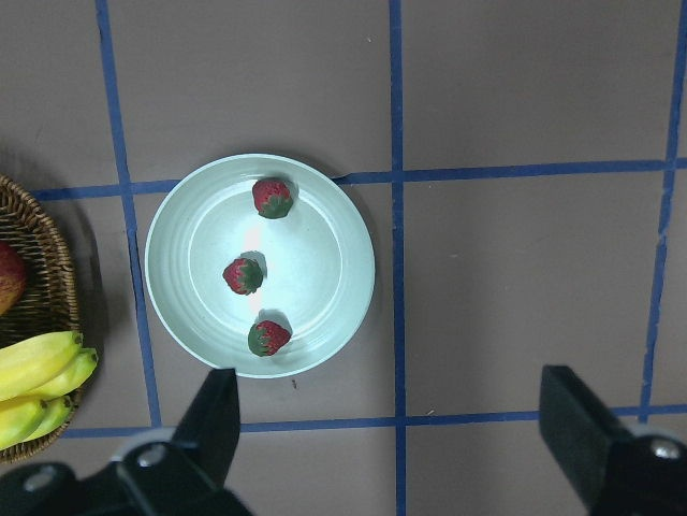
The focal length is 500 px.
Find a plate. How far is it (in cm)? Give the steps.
Position in the image: (339, 253)
Endpoints: (144, 266), (375, 266)
Apparent span = 375 - 144 = 231 px
Physical span ≈ 19.7 cm
Depth = focal length · physical span / apparent span = 500 · 19.7 / 231 = 42.6 cm
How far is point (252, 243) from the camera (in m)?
0.445
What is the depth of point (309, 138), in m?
0.429
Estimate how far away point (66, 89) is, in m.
0.419
